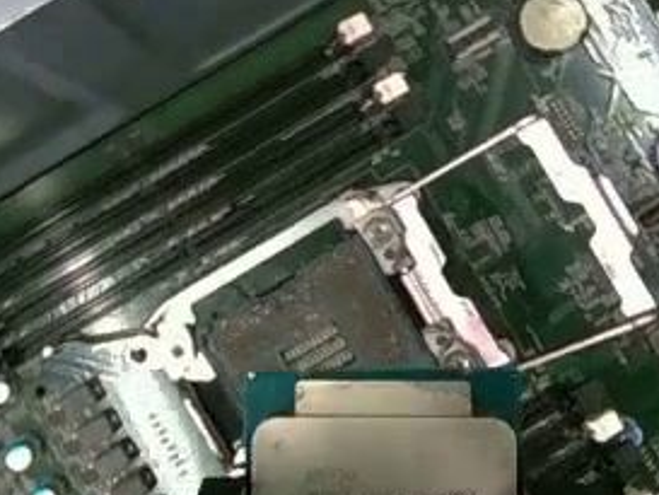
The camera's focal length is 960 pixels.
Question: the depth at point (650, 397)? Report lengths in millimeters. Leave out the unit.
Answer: 294

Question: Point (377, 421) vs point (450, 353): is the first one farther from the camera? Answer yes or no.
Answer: No.

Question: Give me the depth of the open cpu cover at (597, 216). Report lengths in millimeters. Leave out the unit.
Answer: 290

